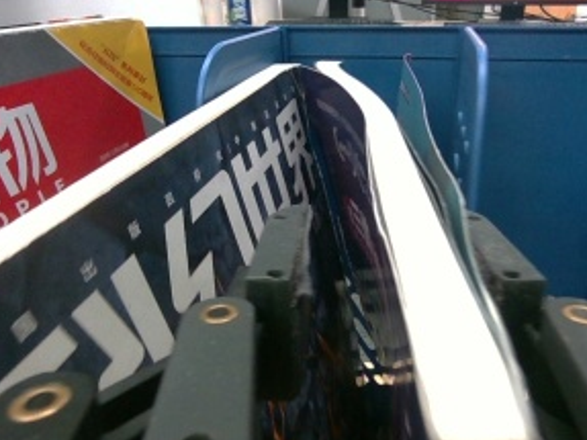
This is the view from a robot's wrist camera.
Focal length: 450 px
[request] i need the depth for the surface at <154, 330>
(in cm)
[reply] 7.7
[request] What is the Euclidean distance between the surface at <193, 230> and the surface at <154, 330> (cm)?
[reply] 3.1
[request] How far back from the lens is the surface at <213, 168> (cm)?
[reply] 10.0
